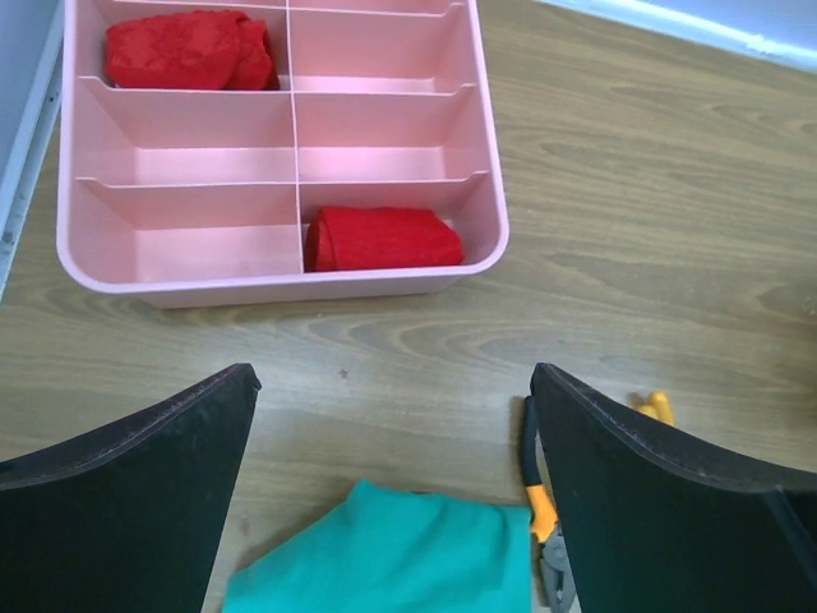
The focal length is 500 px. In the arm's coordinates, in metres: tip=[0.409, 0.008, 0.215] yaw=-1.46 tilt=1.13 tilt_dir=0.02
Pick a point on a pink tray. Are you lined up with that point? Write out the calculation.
Pink tray: pixel (194, 190)
Going straight down, the gripper lands at: (347, 411)
Offset right in the picture ≈ -0.095 m
Offset up in the picture ≈ 0.119 m
Picture right, in the arm's axes = (cos(yaw), sin(yaw)) = (cos(-1.46), sin(-1.46)) = (0.111, -0.994)
Picture up, in the arm's axes = (-sin(yaw), cos(yaw)) = (0.994, 0.111)
Move = offset right × picture right + offset up × picture up = -0.095 × (0.111, -0.994) + 0.119 × (0.994, 0.111) = (0.108, 0.108) m
Target = tip + move = (0.409, 0.008) + (0.108, 0.108) = (0.517, 0.116) m
Distance to move = √(0.108² + 0.108²) = 0.153 m
Lined up (within 0.02 m)? 0.153 ≥ 0.02, so no
